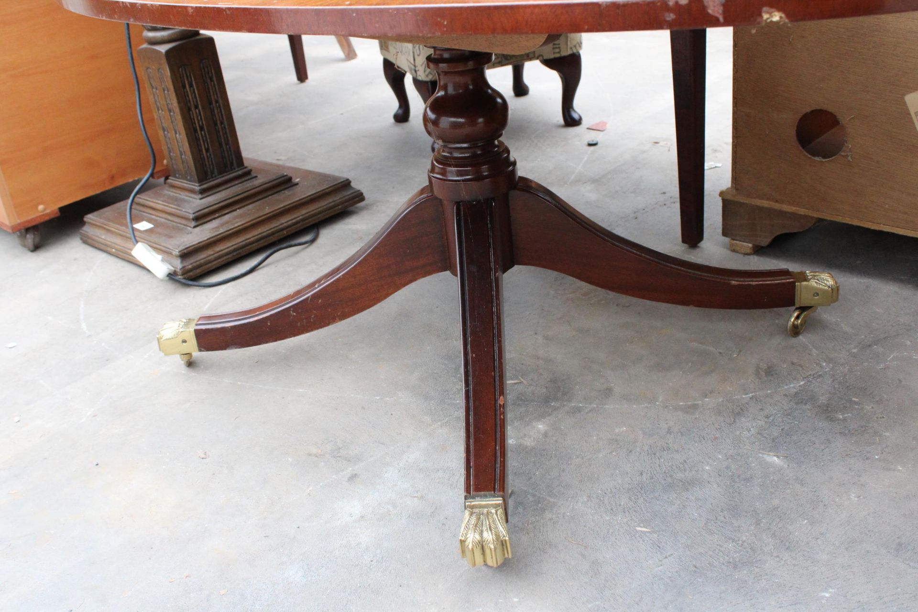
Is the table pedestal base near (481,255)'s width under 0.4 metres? no
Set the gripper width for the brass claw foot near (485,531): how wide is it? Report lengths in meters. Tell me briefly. 0.05 metres
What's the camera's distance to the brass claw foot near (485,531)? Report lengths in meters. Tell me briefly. Estimated at 1.31 metres.
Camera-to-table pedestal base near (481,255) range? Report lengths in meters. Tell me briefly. 1.48 metres.
